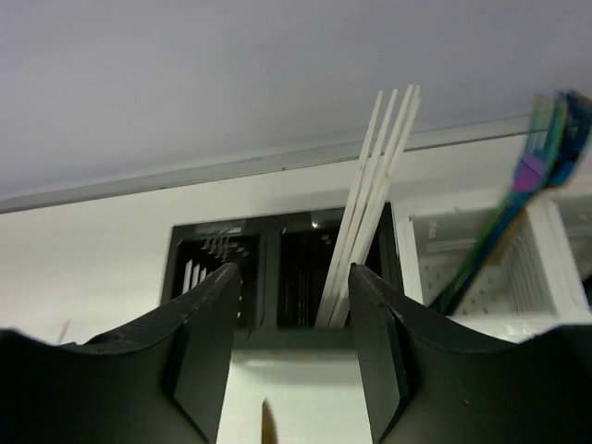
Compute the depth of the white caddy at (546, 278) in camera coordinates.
0.221 metres

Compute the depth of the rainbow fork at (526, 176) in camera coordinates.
0.230 metres

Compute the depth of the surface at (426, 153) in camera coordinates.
0.421 metres

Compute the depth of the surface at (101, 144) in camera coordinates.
0.483 metres

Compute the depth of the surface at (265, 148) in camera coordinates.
0.485 metres

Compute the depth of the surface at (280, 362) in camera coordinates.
0.376 metres

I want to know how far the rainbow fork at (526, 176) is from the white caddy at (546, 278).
0.065 metres

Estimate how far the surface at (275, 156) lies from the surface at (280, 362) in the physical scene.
0.261 metres

